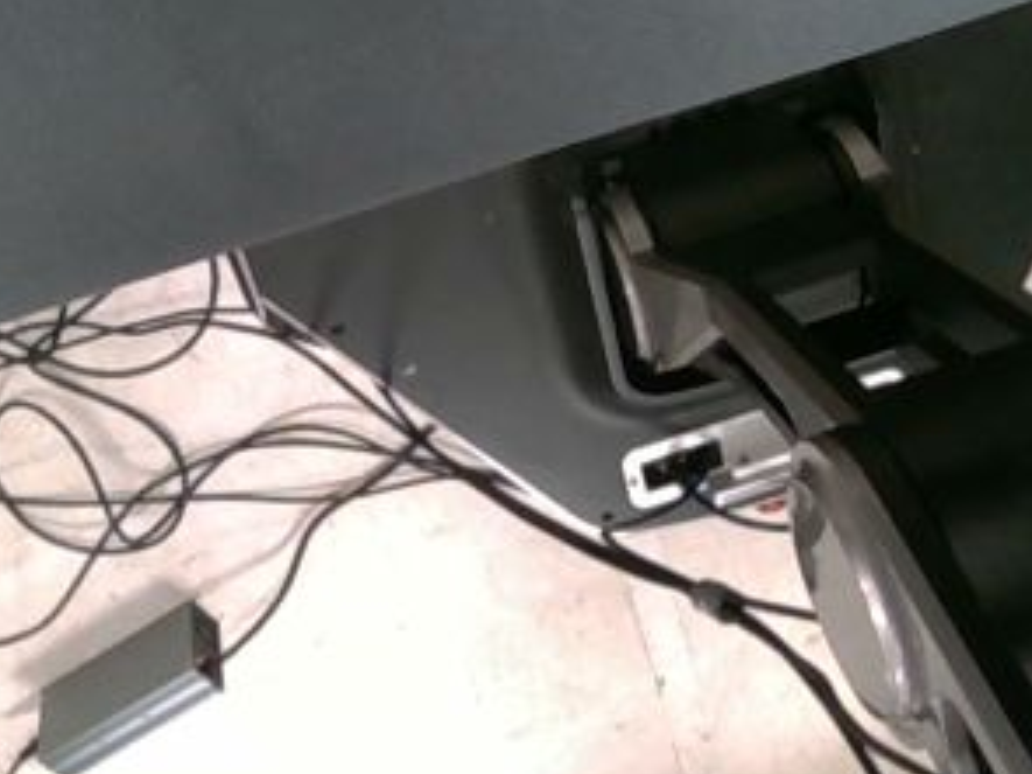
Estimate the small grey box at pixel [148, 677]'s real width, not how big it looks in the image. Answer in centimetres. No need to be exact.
About 10 cm.
